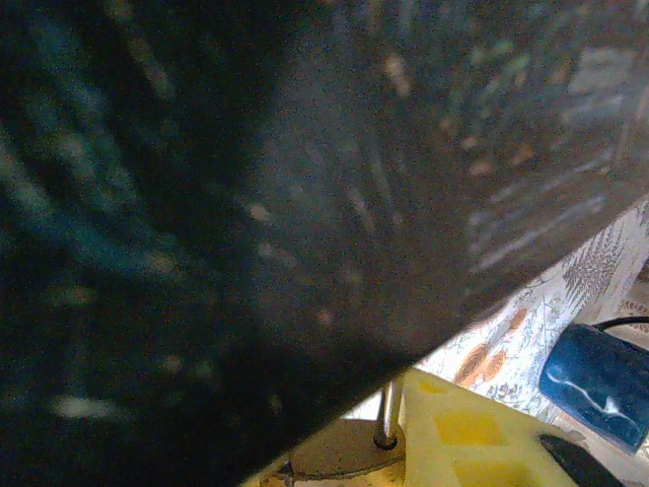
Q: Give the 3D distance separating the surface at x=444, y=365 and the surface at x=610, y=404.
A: Approx. 197 mm.
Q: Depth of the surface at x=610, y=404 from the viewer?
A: Approx. 326 mm.
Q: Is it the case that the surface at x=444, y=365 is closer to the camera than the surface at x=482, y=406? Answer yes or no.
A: No.
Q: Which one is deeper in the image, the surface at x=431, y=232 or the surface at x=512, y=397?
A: The surface at x=512, y=397.
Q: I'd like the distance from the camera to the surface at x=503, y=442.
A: Approx. 61 mm.
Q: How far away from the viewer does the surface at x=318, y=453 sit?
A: Approx. 76 mm.
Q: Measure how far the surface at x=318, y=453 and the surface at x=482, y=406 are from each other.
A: Approx. 32 mm.
